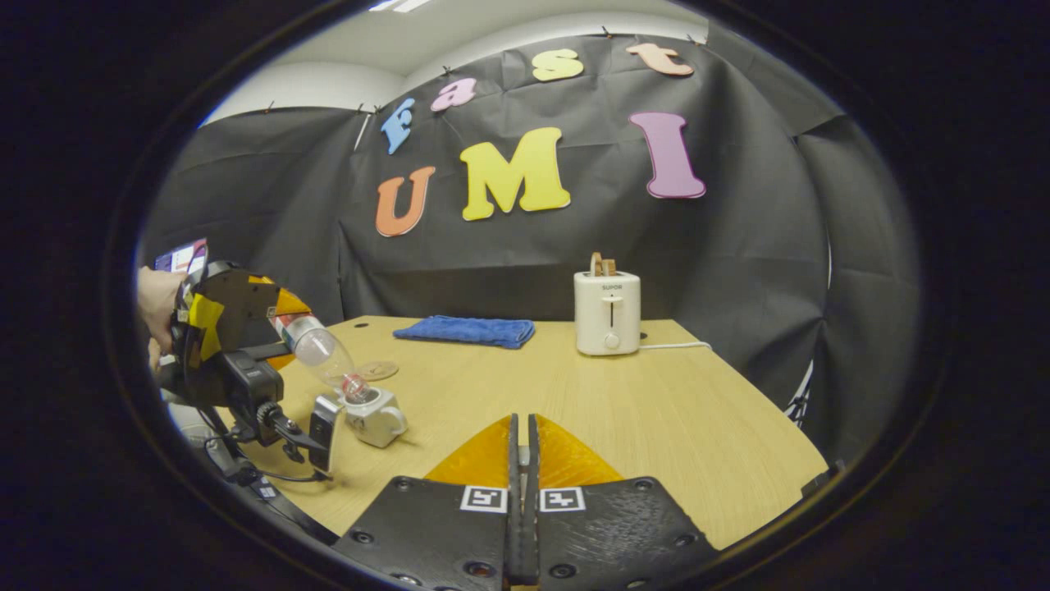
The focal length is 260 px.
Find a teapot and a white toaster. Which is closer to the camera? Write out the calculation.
Teapot: pixel (377, 410), depth ≈ 20.6 cm
White toaster: pixel (607, 313), depth ≈ 44.2 cm
Compare the depths: 20.6 < 44.2
Closer: teapot
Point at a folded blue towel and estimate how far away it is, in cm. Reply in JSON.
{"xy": [465, 331], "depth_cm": 60.5}
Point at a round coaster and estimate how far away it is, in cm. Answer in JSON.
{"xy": [377, 370], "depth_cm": 41.3}
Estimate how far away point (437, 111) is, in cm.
76.4
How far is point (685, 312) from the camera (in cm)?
60.4
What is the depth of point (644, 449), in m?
0.201
